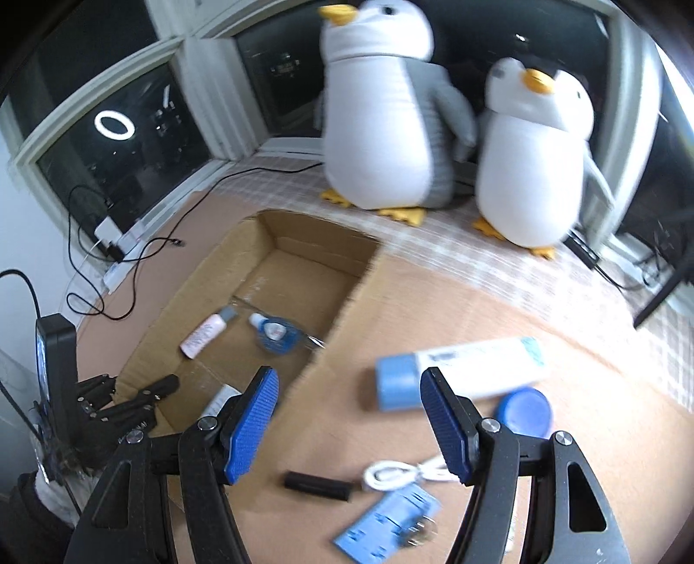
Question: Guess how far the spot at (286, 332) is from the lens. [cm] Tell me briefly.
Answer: Relative to the camera, the spot at (286, 332) sits at a depth of 23.0cm.

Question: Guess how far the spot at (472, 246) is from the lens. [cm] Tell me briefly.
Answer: Relative to the camera, the spot at (472, 246) sits at a depth of 27.5cm.

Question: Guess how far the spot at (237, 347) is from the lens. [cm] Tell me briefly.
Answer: Relative to the camera, the spot at (237, 347) sits at a depth of 25.2cm.

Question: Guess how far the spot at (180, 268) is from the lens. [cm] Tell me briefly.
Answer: Relative to the camera, the spot at (180, 268) sits at a depth of 35.7cm.

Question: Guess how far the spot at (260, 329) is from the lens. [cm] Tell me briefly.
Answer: Relative to the camera, the spot at (260, 329) sits at a depth of 24.2cm.

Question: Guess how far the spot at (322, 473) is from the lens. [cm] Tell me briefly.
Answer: Relative to the camera, the spot at (322, 473) sits at a depth of 17.8cm.

